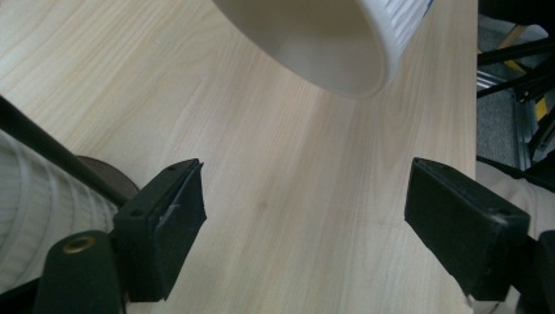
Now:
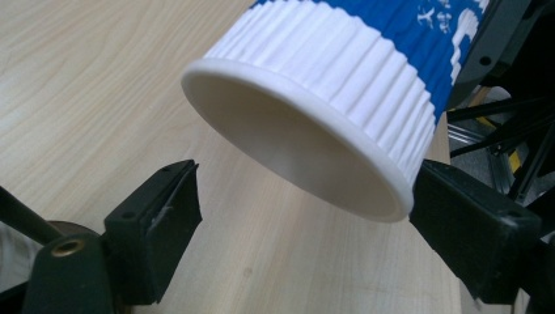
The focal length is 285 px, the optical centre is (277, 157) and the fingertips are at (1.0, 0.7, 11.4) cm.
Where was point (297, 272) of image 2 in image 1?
[312, 207]
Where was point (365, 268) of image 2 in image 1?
[381, 204]
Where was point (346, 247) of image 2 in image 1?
[361, 184]
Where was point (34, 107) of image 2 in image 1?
[37, 42]
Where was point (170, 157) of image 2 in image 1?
[181, 93]
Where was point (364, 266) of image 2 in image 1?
[379, 201]
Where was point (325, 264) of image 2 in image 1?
[340, 201]
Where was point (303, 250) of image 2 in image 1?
[318, 186]
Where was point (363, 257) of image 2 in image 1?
[378, 193]
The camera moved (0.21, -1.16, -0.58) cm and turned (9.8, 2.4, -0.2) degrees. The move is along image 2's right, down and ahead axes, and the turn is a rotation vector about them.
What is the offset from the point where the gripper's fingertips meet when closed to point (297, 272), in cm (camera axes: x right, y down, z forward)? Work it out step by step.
Match in image 1: (312, 207)
Lens distortion: small, but the parallax is too slight for a reliable depth
Estimated depth ≈ 19.3 cm
Right of the camera = (x - centre x) · depth / focal length = (297 - 277) · 19.3 / 285 = 1.4 cm
Down from the camera = (y - centre y) · depth / focal length = (272 - 157) · 19.3 / 285 = 7.8 cm
From the fingertips = (right, down, depth) - fingertips = (1.4, 7.8, 19.3) - (1.0, 0.7, 11.4) = (0.4, 7.1, 7.9) cm
Between the fingers? no
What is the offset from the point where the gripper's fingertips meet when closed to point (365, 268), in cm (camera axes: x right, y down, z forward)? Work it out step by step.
Match in image 1: (381, 204)
Lens distortion: small
Without the rotation = (381, 204) rotated by (-9.8, -2.4, 0.2) degrees = (372, 255)
Shift in y = 255 - 268 = -13 px
Pixels from centre = 255 - 157 = 98 px
Depth = (focal length · move down - pixels from centre · move ahead) / shift = (285 · (-1.16) - 98 · (-0.58)) / (-13) = (-330.6 - (-56.84)) / (-13) = -273.76 / (-13) = 21.1 cm
Right of the camera = (x - centre x) · depth / focal length = (365 - 277) · 21.1 / 285 = 6.5 cm
Down from the camera = (y - centre y) · depth / focal length = (268 - 157) · 21.1 / 285 = 8.2 cm
From the fingertips = (right, down, depth) - fingertips = (6.5, 8.2, 21.1) - (1.0, 0.7, 11.4) = (5.5, 7.5, 9.7) cm
Between the fingers? no
